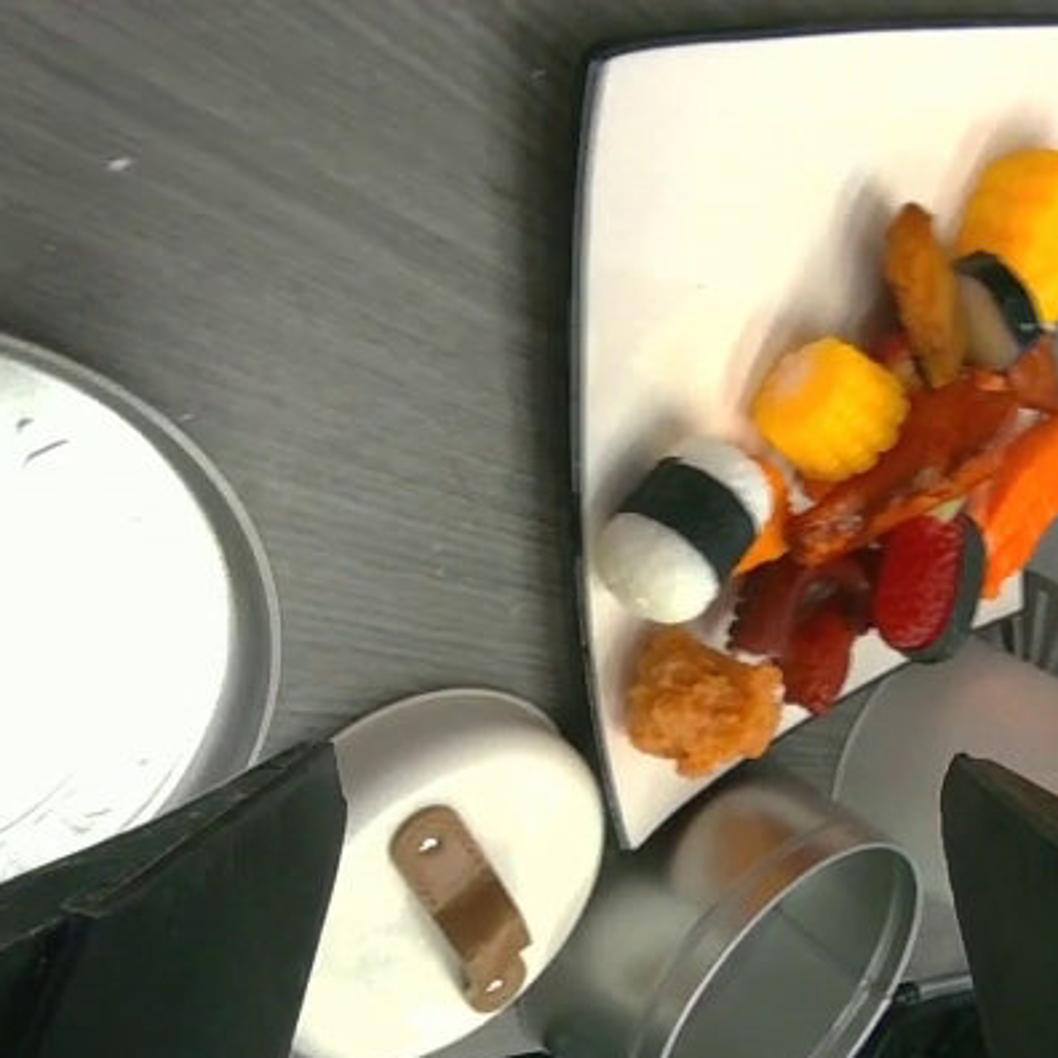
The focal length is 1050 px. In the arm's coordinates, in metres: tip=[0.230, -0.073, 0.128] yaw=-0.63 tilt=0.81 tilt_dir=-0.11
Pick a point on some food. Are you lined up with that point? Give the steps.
Food: at (829, 407)
Going straight down, the gripper lands at: (278, 521)
Gap right in the picture ≈ 0.138 m
Gap up in the picture ≈ 0.006 m
Picture right, in the arm's axes = (cos(yaw), sin(yaw)) = (cos(-0.63), sin(-0.63)) = (0.808, -0.589)
Picture up, in the arm's axes = (-sin(yaw), cos(yaw)) = (0.589, 0.808)
Move = gap right × picture right + gap up × picture up = 0.138 × (0.808, -0.589) + 0.006 × (0.589, 0.808) = (0.115, -0.076) m
Target = tip + move = (0.230, -0.073) + (0.115, -0.076) = (0.345, -0.149) m
Length of the move = √(0.115² + (-0.076)²) = 0.138 m
Lined up (within 0.02 m)? 0.138 ≥ 0.02, so no
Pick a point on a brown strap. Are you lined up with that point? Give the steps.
Brown strap: at (436, 856)
Going straight down, the gripper lands at: (278, 521)
Gap right in the picture ≈ 0.015 m
Gap up in the picture ≈ -0.085 m
Picture right, in the arm's axes = (cos(yaw), sin(yaw)) = (cos(-0.63), sin(-0.63)) = (0.808, -0.589)
Picture up, in the arm's axes = (-sin(yaw), cos(yaw)) = (0.589, 0.808)
Move = gap right × picture right + gap up × picture up = 0.015 × (0.808, -0.589) + (-0.085) × (0.589, 0.808) = (-0.038, -0.078) m
Target = tip + move = (0.230, -0.073) + (-0.038, -0.078) = (0.192, -0.151) m
Length of the move = √((-0.038)² + (-0.078)²) = 0.087 m
Lined up (within 0.02 m)? 0.087 ≥ 0.02, so no
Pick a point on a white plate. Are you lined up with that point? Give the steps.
White plate: at (752, 161)
Going straight down, the gripper lands at: (278, 521)
Gap right in the picture ≈ 0.120 m
Gap up in the picture ≈ 0.066 m
Picture right, in the arm's axes = (cos(yaw), sin(yaw)) = (cos(-0.63), sin(-0.63)) = (0.808, -0.589)
Picture up, in the arm's axes = (-sin(yaw), cos(yaw)) = (0.589, 0.808)
Move = gap right × picture right + gap up × picture up = 0.120 × (0.808, -0.589) + 0.066 × (0.589, 0.808) = (0.136, -0.017) m
Target = tip + move = (0.230, -0.073) + (0.136, -0.017) = (0.366, -0.090) m
Length of the move = √(0.136² + (-0.017)²) = 0.137 m
Lined up (within 0.02 m)? 0.137 ≥ 0.02, so no
